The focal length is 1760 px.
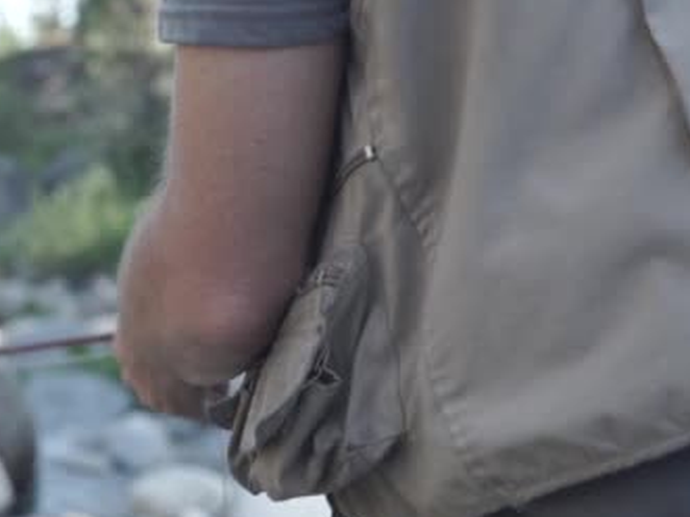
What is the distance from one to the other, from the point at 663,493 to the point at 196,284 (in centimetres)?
37

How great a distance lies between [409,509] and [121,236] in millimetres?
13942

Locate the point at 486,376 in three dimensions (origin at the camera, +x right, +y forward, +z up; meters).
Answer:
(0.09, 1.14, -0.08)

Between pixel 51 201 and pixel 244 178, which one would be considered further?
pixel 51 201

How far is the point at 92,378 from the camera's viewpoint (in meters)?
9.79

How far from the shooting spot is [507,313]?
1130mm

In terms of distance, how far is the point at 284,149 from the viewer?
121cm

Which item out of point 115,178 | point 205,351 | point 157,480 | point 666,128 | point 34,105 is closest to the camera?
point 666,128

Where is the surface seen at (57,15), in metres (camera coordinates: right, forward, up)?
(-3.50, 21.25, 2.95)

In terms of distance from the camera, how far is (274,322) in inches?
50.5

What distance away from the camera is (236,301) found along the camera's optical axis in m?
1.27

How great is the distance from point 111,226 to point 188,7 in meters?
14.3

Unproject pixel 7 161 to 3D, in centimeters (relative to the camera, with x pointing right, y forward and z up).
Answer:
(-363, 1878, 104)

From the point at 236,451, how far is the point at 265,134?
0.26 m

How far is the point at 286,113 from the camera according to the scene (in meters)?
1.20

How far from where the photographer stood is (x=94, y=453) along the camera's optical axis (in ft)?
26.8

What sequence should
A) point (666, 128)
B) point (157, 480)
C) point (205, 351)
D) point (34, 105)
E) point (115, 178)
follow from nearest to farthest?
point (666, 128), point (205, 351), point (157, 480), point (115, 178), point (34, 105)

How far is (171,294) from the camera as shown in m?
1.29

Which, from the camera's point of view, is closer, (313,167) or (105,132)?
(313,167)

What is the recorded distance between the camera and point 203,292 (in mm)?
1271

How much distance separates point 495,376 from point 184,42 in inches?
12.0

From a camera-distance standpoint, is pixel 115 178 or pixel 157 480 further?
pixel 115 178

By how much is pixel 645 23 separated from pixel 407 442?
1.06 ft
